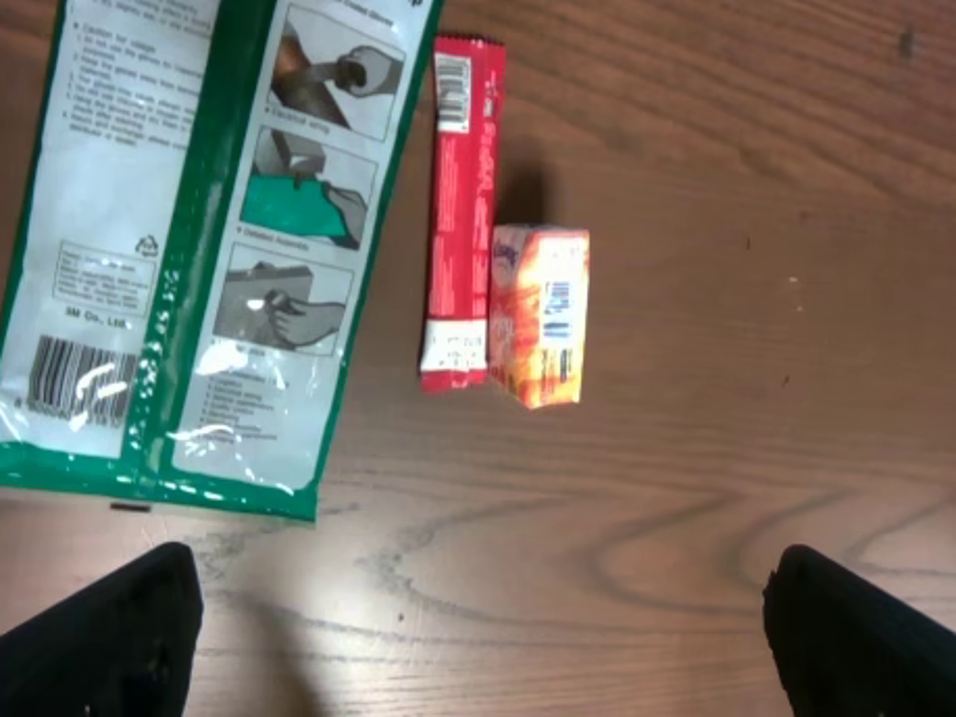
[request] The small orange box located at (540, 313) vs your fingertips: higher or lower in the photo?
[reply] In the photo, the small orange box located at (540, 313) appears higher than the fingertips.
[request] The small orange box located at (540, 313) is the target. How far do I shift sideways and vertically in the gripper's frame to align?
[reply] Aligning the claw with the small orange box located at (540, 313) in the gripper frame takes 26 mm right and 40 mm down.
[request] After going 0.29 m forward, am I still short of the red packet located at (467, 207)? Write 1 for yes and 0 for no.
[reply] 0
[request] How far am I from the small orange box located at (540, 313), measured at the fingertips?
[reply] The small orange box located at (540, 313) is located 191 mm from the end effector's fingertips.
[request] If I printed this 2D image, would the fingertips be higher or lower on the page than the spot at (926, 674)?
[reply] The fingertips are higher in the 2D image.
